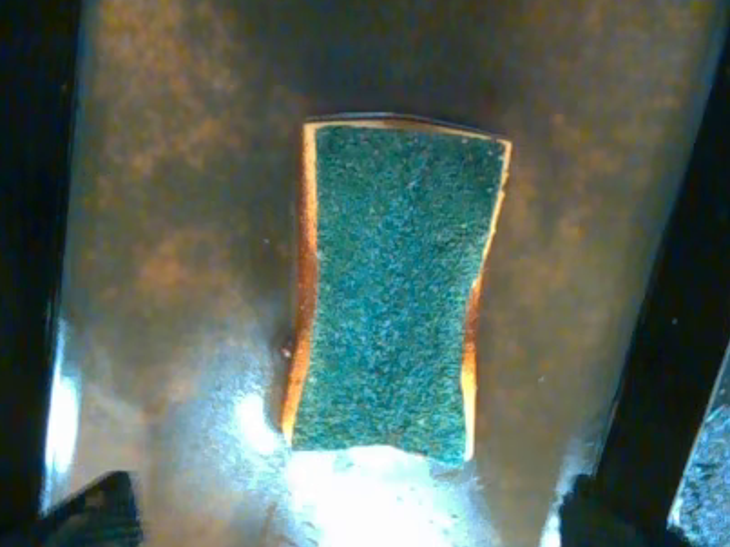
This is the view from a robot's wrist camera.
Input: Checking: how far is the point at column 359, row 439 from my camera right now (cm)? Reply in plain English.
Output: The photo places the point at column 359, row 439 at a depth of 15.7 cm.
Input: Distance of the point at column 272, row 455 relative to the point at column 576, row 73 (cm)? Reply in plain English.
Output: Taking depth into account, the point at column 576, row 73 and the point at column 272, row 455 are 14.6 cm apart.
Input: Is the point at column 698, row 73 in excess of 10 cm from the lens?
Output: yes
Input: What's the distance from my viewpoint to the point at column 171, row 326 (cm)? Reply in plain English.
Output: In this image, the depth of the point at column 171, row 326 is roughly 17.8 cm.
